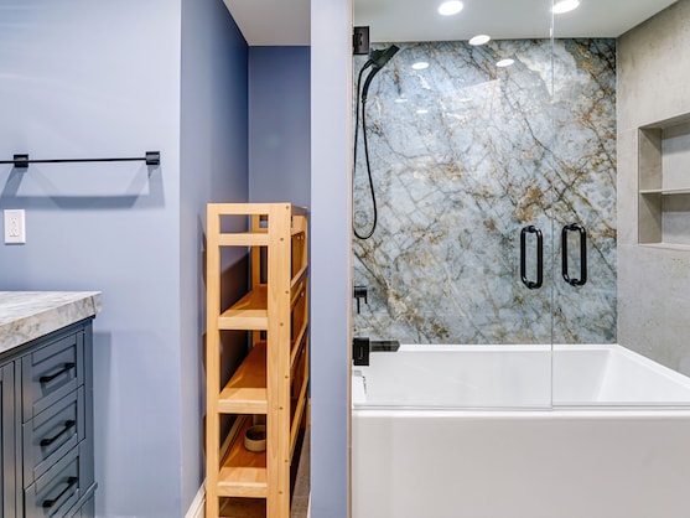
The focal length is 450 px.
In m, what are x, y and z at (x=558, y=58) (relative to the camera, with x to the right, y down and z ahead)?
(1.10, -1.03, 2.37)

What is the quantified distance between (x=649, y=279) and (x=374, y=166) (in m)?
1.56

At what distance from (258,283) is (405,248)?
0.91 m

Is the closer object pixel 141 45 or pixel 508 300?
pixel 141 45

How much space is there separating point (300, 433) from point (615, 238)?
2.07 meters

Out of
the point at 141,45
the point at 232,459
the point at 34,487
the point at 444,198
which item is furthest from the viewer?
the point at 444,198

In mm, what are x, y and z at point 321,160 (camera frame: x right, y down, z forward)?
(-88, -365, 1683)

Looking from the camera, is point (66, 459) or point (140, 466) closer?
point (66, 459)

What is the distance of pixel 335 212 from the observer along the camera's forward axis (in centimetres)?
169

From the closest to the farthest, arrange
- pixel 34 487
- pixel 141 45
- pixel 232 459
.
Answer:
pixel 34 487 < pixel 141 45 < pixel 232 459

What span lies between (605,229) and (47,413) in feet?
8.75

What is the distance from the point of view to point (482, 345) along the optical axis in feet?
7.92

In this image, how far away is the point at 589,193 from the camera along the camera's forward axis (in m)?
2.51

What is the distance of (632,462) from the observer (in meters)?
1.72

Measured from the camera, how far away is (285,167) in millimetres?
2791

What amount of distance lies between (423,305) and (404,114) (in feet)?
3.23

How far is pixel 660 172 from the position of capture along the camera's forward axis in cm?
244

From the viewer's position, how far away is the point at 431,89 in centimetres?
232

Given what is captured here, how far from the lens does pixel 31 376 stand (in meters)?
1.24

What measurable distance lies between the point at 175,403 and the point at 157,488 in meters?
0.32

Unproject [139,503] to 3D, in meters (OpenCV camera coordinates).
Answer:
(-0.76, 0.91, 1.67)

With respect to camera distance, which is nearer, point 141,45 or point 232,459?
point 141,45

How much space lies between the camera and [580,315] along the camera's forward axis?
8.31ft
